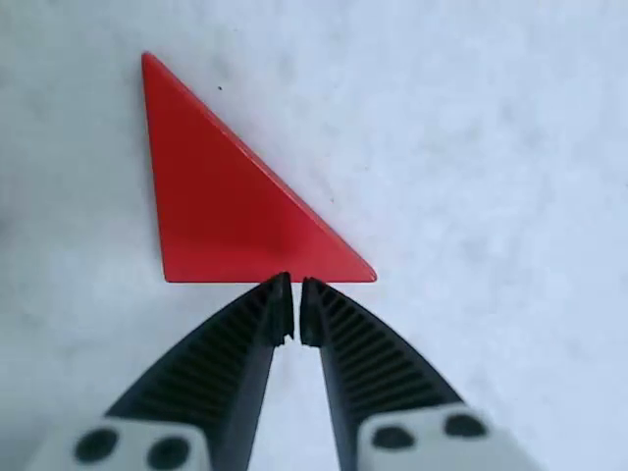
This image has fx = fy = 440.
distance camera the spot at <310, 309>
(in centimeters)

11.7 centimeters.

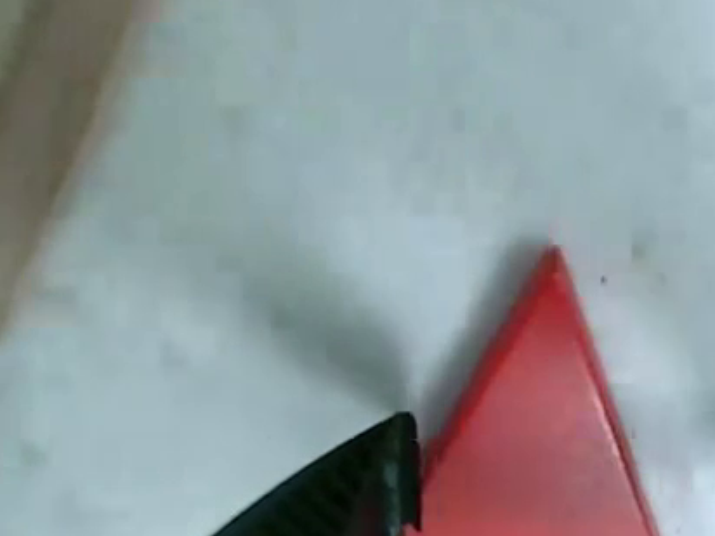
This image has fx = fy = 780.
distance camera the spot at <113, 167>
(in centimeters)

11.4 centimeters.

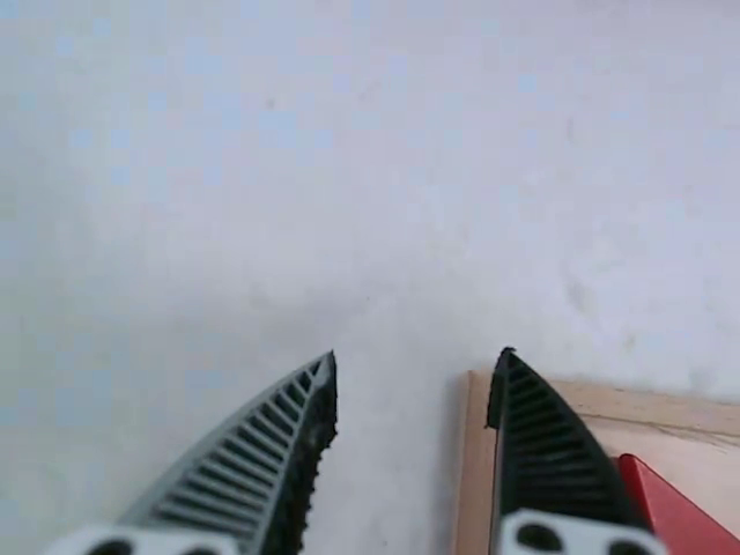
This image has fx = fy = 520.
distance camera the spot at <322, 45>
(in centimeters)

21.0 centimeters.

